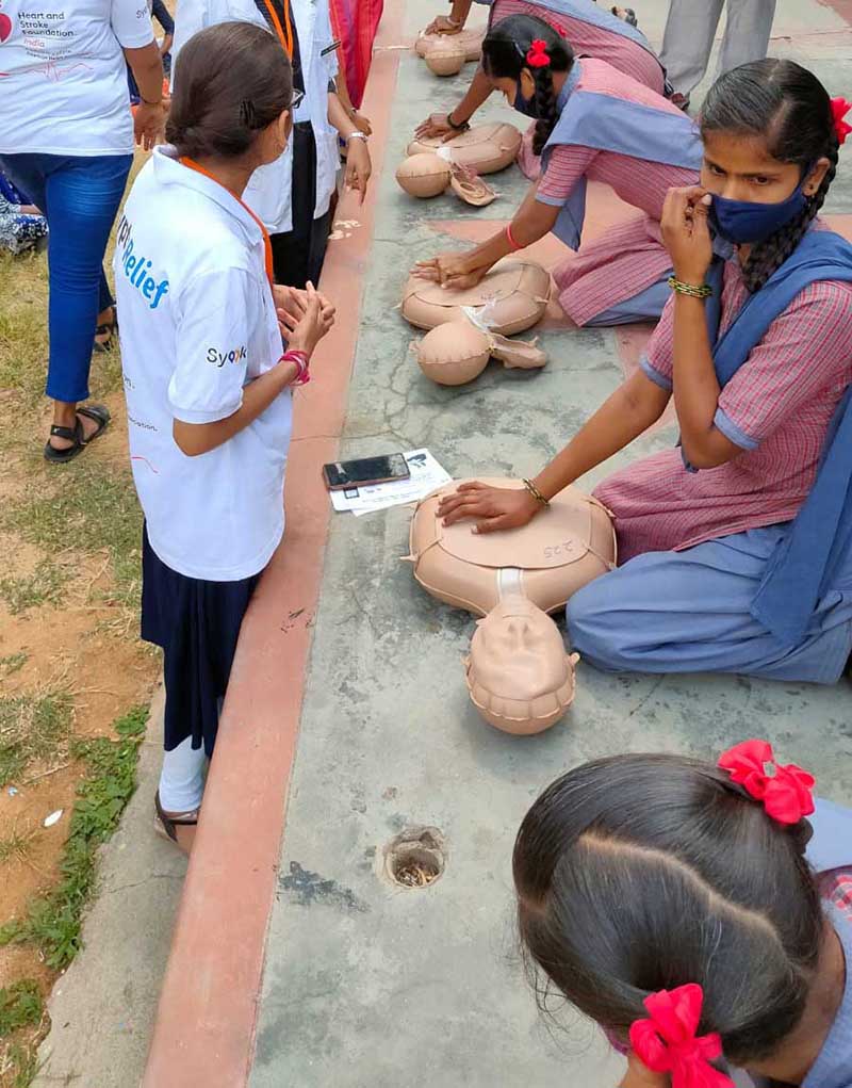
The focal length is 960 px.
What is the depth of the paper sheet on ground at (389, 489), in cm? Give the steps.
Endpoints: (329, 500), (449, 475)
True span: about 36.9 cm
Span in pixels = sqrt((449 - 329)^2 + (500 - 475)^2) = 123 px
Distance from the camera = focal length * true span / span in pixels = 960 * 36.9 / 123 = 288.0 cm
